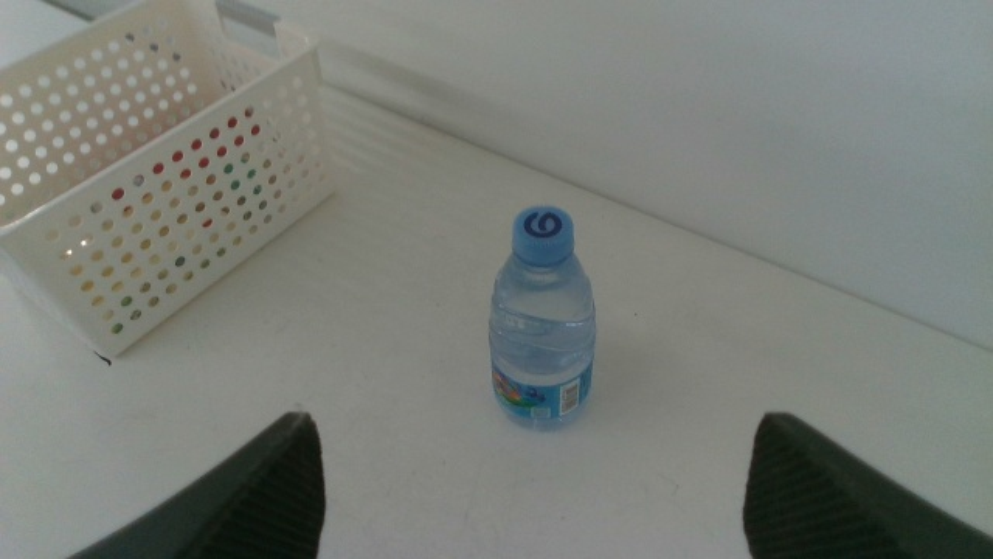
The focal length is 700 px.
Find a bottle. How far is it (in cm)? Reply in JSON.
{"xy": [543, 312], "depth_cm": 37.3}
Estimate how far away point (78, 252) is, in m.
0.447
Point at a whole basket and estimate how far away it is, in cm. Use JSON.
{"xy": [163, 145], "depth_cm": 45.3}
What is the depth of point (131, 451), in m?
0.461
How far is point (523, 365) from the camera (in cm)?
40.2
